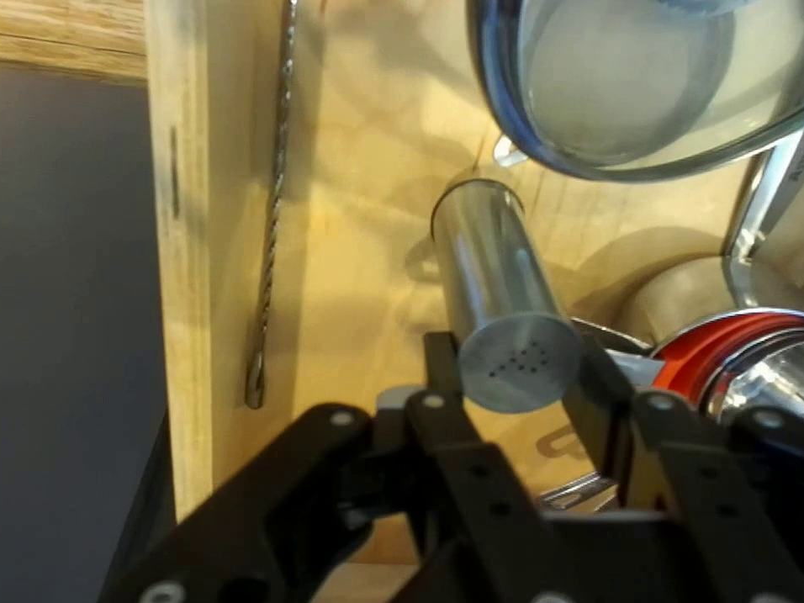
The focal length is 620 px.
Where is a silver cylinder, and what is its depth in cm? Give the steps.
Pixel: (521, 351)
Edges: (446, 304), (547, 282)
Span in pixels = √((547 − 446)² + (304 − 282)²) = 103 px
Physical span ≈ 2.9 cm
Distance = focal length × physical span / span in pixels = 620 × 2.9 / 103 = 17.5 cm
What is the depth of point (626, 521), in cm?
9.5
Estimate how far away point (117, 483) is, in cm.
27.1
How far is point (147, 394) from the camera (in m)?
0.319
